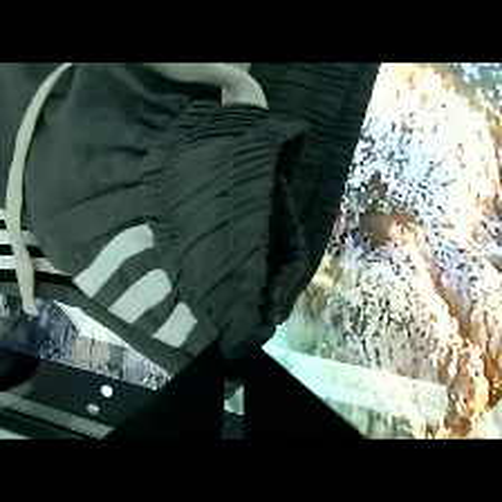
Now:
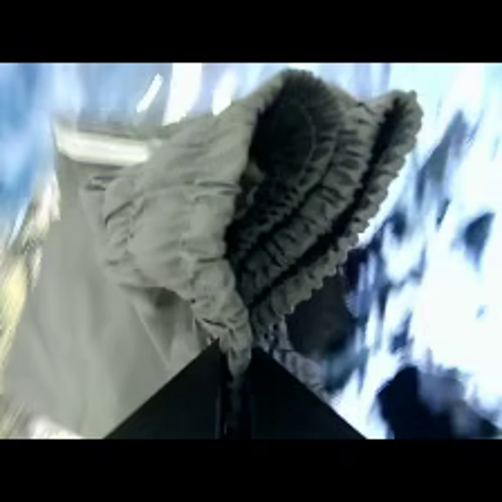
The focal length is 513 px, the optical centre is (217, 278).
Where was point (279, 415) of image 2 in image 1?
on the gripper
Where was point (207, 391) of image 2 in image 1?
on the gripper
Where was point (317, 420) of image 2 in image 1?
on the gripper
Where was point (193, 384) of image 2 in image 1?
on the gripper
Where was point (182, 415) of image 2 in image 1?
on the gripper
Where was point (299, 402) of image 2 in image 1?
on the gripper
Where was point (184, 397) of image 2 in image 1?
on the gripper
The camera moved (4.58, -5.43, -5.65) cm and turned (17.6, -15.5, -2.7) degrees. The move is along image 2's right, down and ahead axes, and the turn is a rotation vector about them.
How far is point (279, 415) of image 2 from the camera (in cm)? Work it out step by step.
Match in image 1: it moves with the camera, so can't triangulate
Depth: about 10.9 cm
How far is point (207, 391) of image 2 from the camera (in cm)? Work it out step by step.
Match in image 1: it moves with the camera, so can't triangulate
Depth: about 11.9 cm
